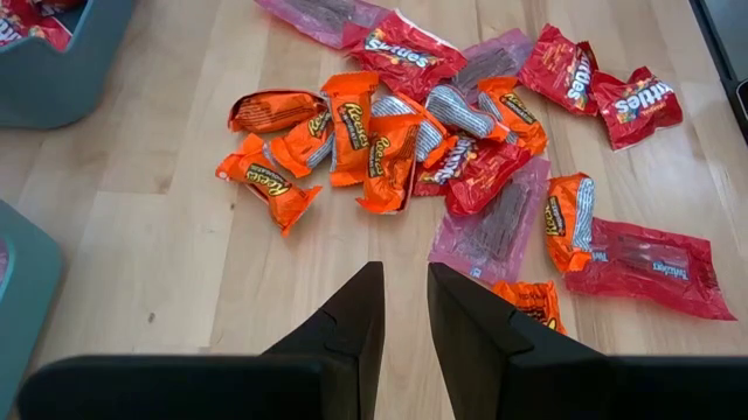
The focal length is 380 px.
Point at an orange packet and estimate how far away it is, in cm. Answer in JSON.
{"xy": [246, 168], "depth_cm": 25.0}
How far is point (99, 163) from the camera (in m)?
0.264
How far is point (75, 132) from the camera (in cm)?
27.1
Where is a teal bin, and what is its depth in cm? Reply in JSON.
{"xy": [53, 79], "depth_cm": 23.4}
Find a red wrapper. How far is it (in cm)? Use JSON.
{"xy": [639, 109], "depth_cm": 30.7}
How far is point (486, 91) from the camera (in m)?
0.304
